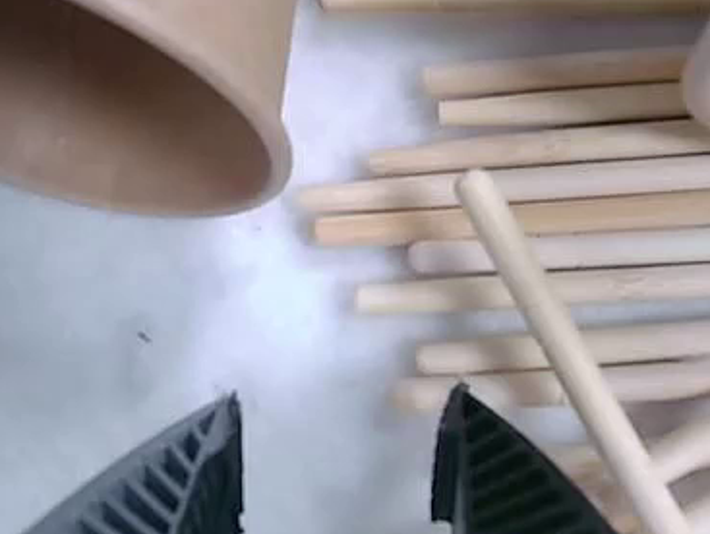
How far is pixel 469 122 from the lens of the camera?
0.167m

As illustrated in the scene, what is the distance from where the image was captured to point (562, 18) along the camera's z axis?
0.565ft

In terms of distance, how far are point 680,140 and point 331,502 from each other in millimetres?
91

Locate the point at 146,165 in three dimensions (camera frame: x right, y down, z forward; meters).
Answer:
(-0.039, -0.019, 0.160)

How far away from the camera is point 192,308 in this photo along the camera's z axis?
0.166 meters

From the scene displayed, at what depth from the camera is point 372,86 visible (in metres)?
0.174

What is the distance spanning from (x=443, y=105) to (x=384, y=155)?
0.015m

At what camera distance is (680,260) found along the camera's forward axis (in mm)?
163

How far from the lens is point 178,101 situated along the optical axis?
157 millimetres

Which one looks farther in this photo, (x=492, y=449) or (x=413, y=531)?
(x=413, y=531)

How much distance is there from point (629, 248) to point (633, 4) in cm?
4.5

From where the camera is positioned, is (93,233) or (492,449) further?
(93,233)

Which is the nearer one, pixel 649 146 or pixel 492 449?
pixel 492 449

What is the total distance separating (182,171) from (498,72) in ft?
0.203

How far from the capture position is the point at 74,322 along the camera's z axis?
167 mm

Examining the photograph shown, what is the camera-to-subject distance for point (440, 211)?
0.538ft

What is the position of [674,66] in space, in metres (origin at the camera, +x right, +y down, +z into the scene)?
(0.058, -0.037, 0.166)

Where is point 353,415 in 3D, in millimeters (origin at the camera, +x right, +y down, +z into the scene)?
(0, 27, 159)

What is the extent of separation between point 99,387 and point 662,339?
10.4 centimetres

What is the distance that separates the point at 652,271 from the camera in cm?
16.3

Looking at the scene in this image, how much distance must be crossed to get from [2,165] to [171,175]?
3.2 centimetres
